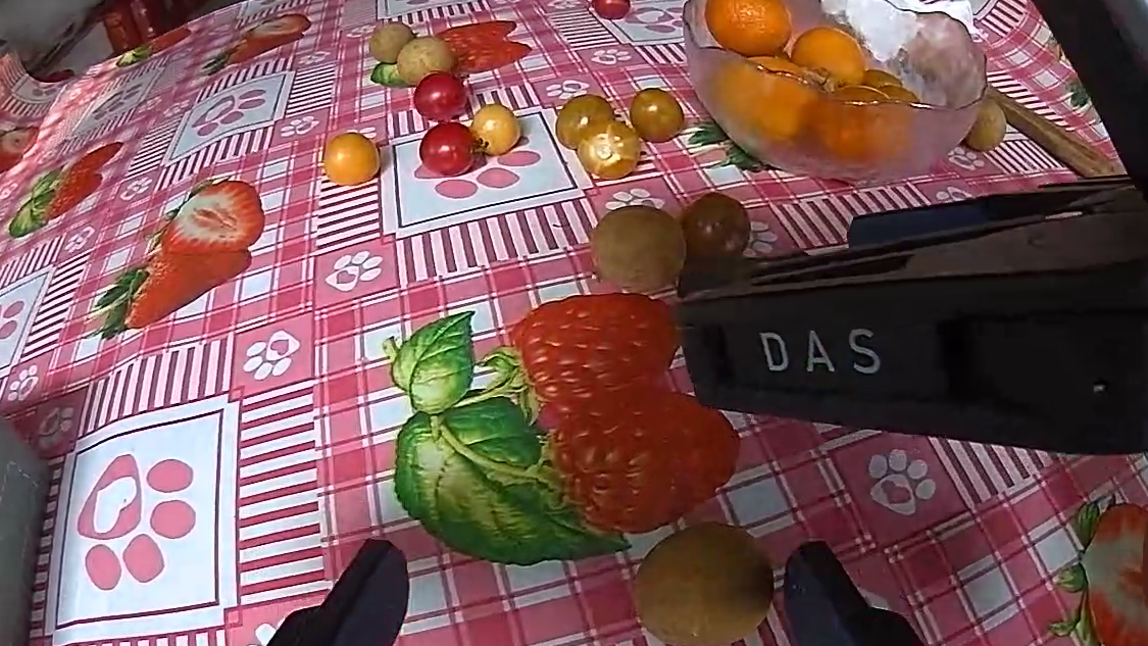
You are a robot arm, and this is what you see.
With x increasing to the right across the image, is the x-coordinate of the red cherry tomato seen at column 448, row 143 greater than that of the brown-green fruit seen at column 636, row 244?
no

In the camera image, is it false that the red cherry tomato seen at column 448, row 143 isn't on the brown-green fruit seen at column 636, row 244's right?
no

